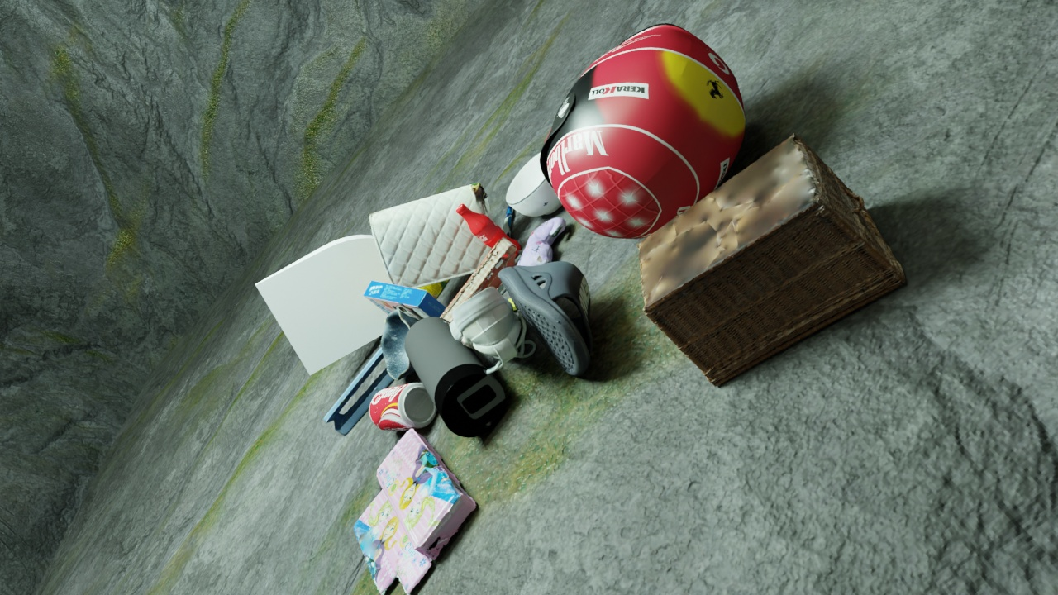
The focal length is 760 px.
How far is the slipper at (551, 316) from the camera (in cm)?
91.2
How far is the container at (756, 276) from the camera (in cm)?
66.5
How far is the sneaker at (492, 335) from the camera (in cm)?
96.0
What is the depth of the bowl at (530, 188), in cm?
120.0
